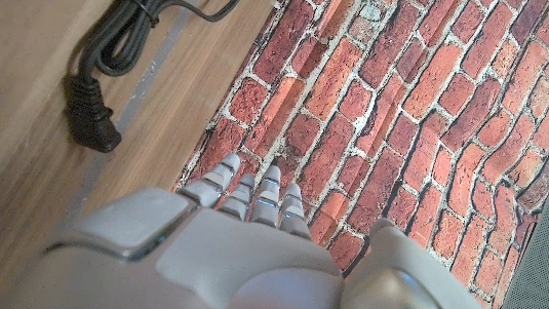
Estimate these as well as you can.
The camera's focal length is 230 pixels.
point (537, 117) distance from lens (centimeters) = 58.0
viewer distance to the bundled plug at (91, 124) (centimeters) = 15.7
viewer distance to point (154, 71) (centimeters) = 22.2
